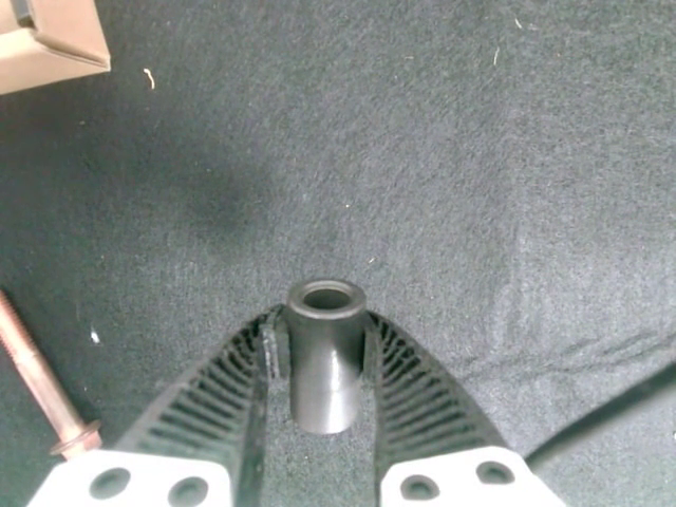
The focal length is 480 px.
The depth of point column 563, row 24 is 17 centimeters.
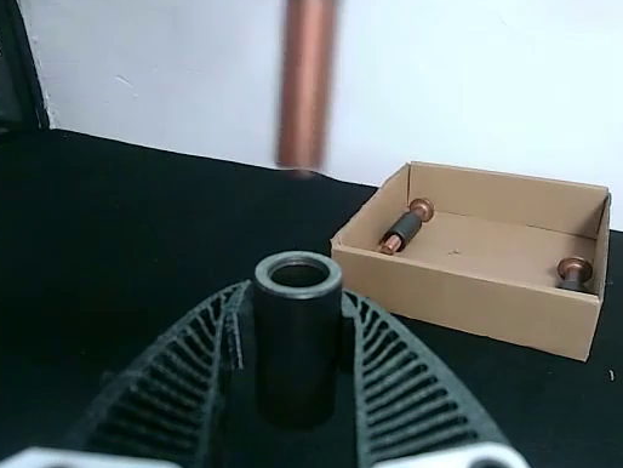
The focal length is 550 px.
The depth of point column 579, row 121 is 32 centimeters.
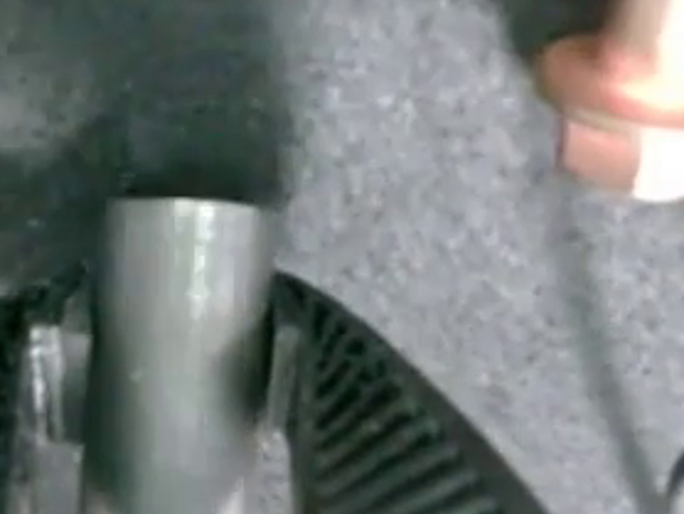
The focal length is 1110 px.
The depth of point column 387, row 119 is 13 centimeters.
